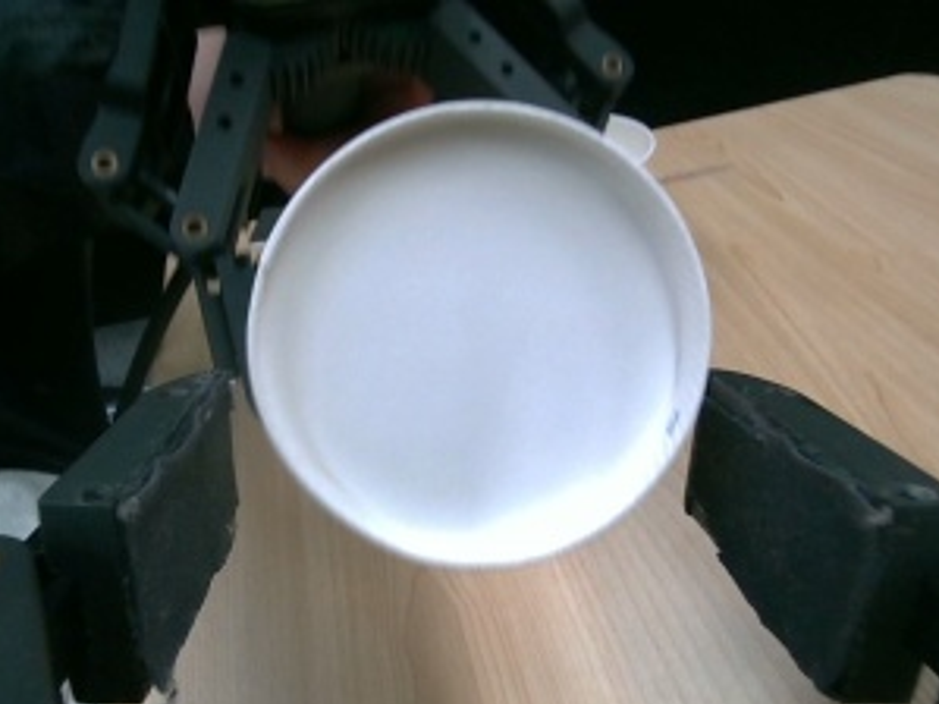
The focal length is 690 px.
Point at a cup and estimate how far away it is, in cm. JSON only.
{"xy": [478, 322], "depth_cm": 11.7}
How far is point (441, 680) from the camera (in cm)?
24.5
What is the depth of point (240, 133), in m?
0.139
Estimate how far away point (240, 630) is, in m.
0.271
